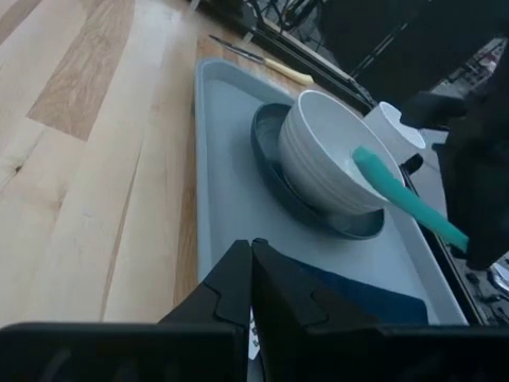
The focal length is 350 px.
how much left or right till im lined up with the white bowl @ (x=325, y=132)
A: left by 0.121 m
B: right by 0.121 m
B: right by 0.121 m
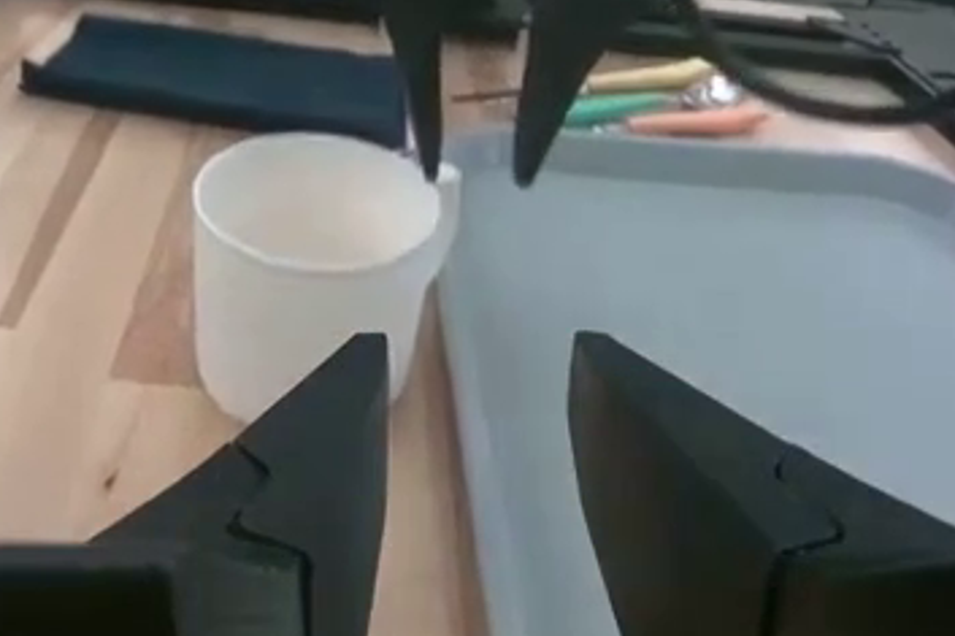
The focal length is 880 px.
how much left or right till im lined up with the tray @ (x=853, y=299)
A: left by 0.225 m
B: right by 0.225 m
B: right by 0.225 m
